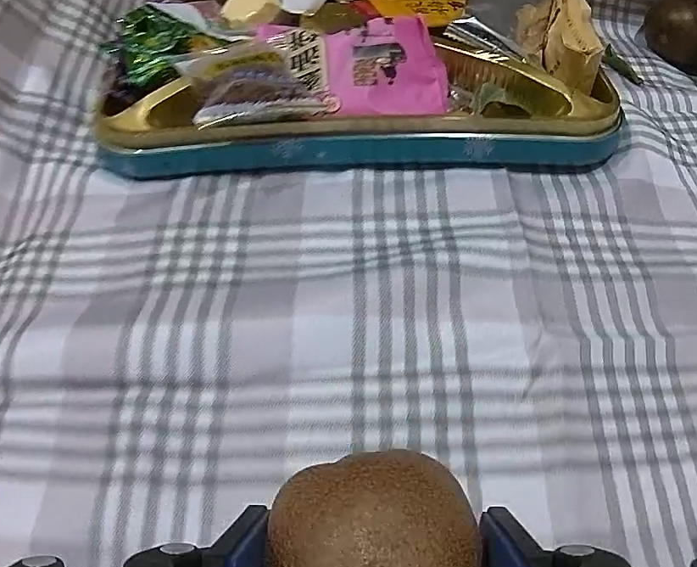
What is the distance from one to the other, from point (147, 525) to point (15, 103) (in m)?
0.268

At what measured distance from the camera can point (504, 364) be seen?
0.256 m

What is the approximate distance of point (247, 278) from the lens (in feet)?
0.943

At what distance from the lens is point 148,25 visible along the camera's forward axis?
385 mm

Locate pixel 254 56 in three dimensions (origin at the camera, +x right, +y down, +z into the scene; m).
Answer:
(-0.049, -0.120, 0.316)

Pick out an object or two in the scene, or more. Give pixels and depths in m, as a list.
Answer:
- plaid cloth (290, 329): 0.262 m
- brown kiwi (372, 560): 0.113 m

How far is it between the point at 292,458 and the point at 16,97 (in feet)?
0.917

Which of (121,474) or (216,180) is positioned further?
(216,180)

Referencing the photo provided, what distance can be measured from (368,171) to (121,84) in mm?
155

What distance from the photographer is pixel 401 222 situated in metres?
0.312

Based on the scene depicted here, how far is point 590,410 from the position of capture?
0.794 feet

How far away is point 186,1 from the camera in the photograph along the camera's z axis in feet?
1.301

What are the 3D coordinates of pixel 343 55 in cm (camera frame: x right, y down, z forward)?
(-0.3, -12.5, 33.2)

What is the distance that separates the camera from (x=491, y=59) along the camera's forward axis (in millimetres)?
343

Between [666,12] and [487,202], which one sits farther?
[666,12]

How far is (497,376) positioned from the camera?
0.253m

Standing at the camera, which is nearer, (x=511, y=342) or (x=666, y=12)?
(x=511, y=342)

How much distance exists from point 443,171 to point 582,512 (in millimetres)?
193
